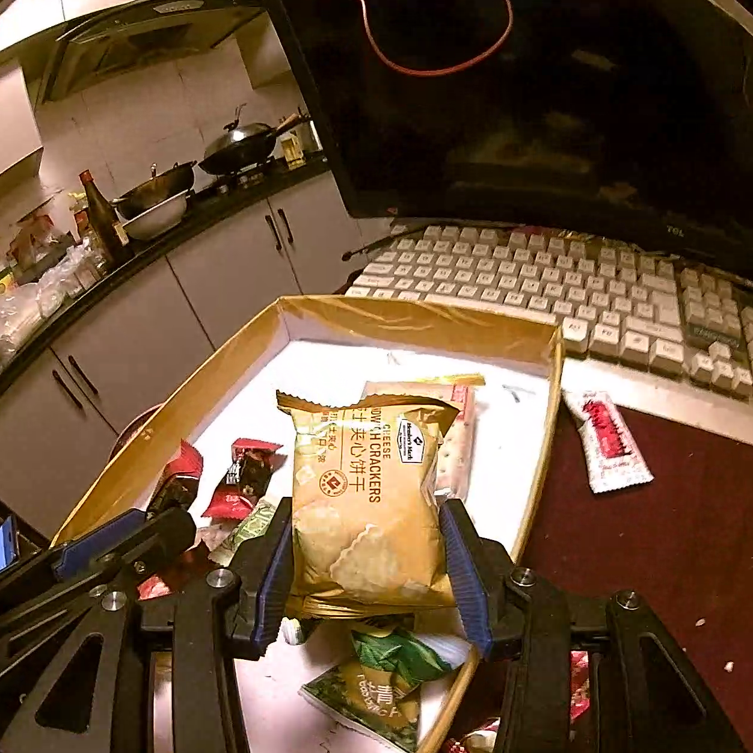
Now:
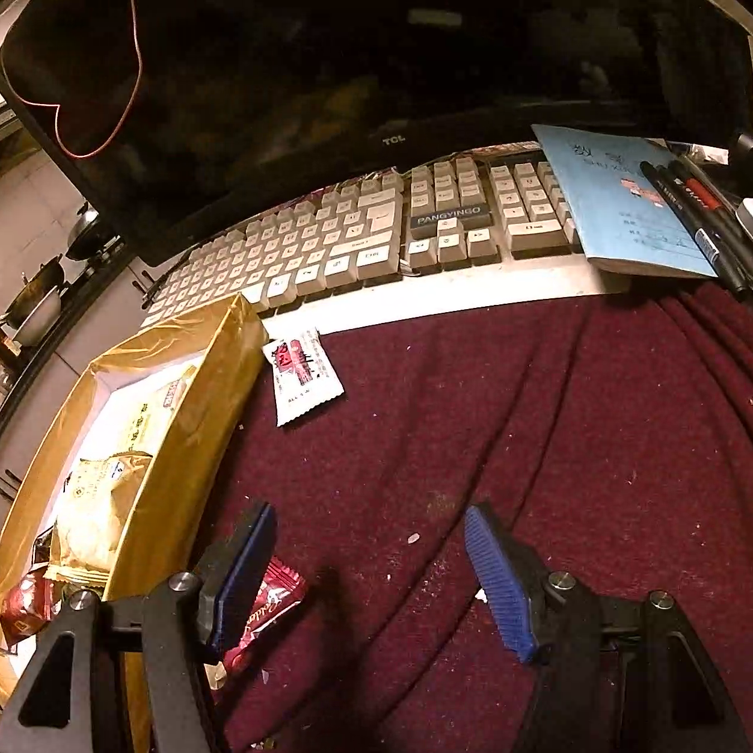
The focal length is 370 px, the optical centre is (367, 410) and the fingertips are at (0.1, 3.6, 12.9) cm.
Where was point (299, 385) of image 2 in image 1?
[613, 455]
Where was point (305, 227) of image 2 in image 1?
[590, 276]
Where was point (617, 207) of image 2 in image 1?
out of view
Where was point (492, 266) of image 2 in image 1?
[741, 403]
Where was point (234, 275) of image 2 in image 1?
[505, 285]
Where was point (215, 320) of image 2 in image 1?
[506, 334]
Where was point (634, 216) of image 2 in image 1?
out of view
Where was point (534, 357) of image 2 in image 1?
out of view
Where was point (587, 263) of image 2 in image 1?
out of view
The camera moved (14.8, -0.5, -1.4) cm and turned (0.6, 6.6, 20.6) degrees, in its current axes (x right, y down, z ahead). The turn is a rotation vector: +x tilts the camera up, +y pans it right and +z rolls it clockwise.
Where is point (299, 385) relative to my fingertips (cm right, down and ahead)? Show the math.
Match in image 1: (613, 455)
Lens distortion: too large to triangulate
Depth by eye ≈ 19.1 cm
Right of the camera = (x - centre x) * depth / focal length = (299 - 367) * 19.1 / 370 = -3.5 cm
Down from the camera = (y - centre y) * depth / focal length = (385 - 410) * 19.1 / 370 = -1.3 cm
From the fingertips = (right, down, depth) - fingertips = (-3.5, -1.3, 19.1) - (0.1, 3.6, 12.9) = (-3.6, -4.9, 6.2) cm
Between the fingers? no
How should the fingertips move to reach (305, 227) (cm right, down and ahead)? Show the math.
Match in image 1: (590, 276)
Lens distortion: too large to triangulate
Depth by eye ≈ 27.1 cm
Right of the camera ≈ -5.0 cm
Down from the camera ≈ -14.9 cm
From the fingertips = (right, down, depth) - fingertips = (-5.0, -14.9, 27.1) - (0.1, 3.6, 12.9) = (-5.1, -18.5, 14.2) cm
Between the fingers? no
